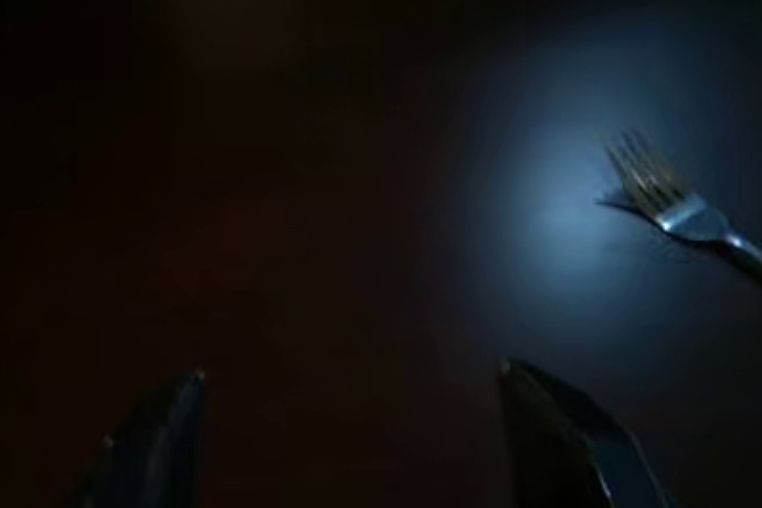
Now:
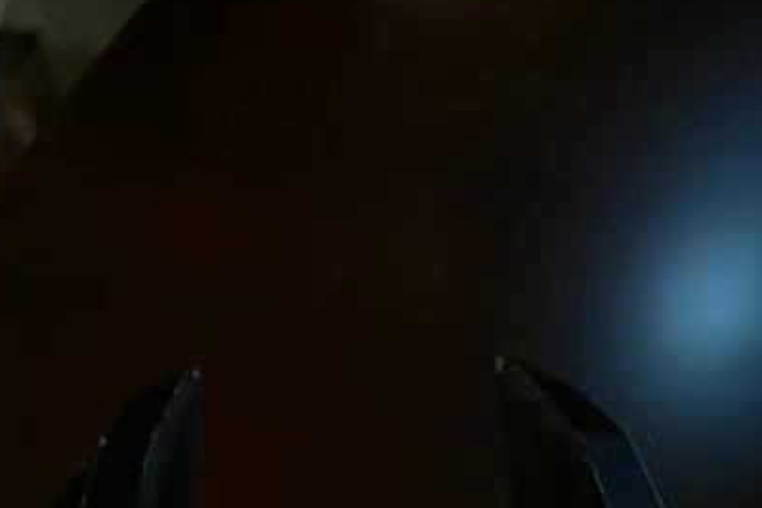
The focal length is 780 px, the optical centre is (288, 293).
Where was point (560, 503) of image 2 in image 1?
on the gripper
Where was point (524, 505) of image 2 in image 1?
on the gripper
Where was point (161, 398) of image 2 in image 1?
on the gripper
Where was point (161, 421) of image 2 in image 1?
on the gripper
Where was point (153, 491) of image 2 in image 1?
on the gripper
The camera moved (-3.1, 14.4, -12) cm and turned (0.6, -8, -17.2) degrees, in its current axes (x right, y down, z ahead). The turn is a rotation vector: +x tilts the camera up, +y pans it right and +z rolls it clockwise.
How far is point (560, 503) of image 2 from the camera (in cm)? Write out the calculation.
In image 1: it moves with the camera, so can't triangulate
Estimated depth ≈ 8.7 cm
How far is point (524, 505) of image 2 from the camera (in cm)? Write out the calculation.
In image 1: it moves with the camera, so can't triangulate
Estimated depth ≈ 10.0 cm
